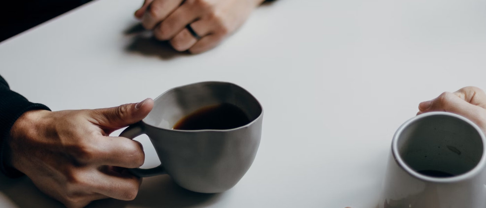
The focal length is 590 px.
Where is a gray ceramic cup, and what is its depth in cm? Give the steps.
Position in the image: (200, 146)
Edges: (121, 136), (260, 136)
Apparent size = 260 - 121 = 139 px
Actual size: about 12.0 cm
Depth = focal length * actual size / apparent size = 590 * 12.0 / 139 = 50.9 cm
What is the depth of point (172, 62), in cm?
71.2
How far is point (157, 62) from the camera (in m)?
0.712
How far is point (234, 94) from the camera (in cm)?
54.3
